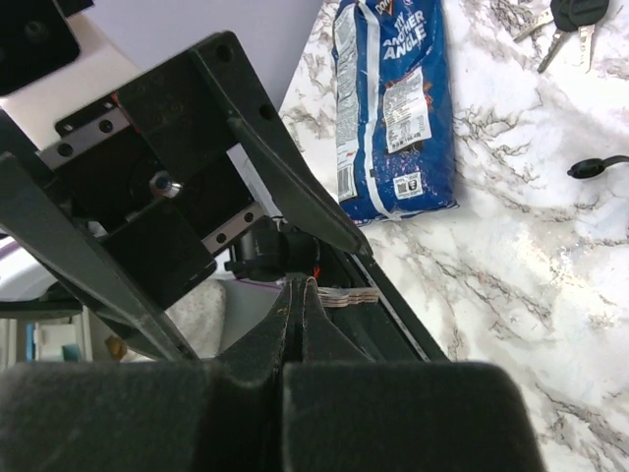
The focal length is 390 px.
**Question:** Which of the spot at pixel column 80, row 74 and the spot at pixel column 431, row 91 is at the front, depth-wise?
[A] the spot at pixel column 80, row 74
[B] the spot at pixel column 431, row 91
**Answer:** A

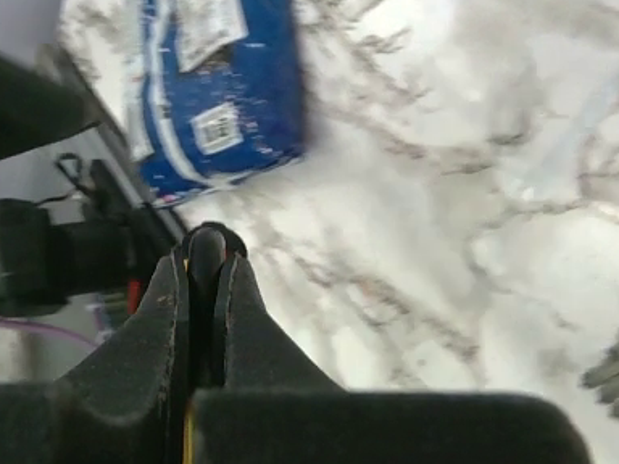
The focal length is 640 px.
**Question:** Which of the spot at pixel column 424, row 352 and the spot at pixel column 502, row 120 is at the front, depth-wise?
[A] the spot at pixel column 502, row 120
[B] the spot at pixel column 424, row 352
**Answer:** A

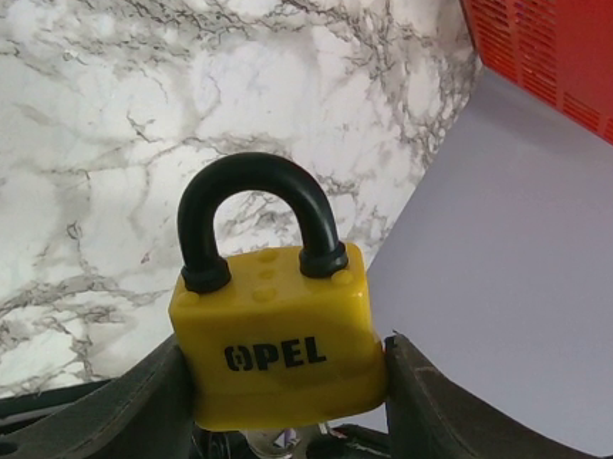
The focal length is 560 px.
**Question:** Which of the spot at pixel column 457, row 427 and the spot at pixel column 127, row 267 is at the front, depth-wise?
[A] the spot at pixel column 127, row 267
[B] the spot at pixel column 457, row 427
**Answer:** B

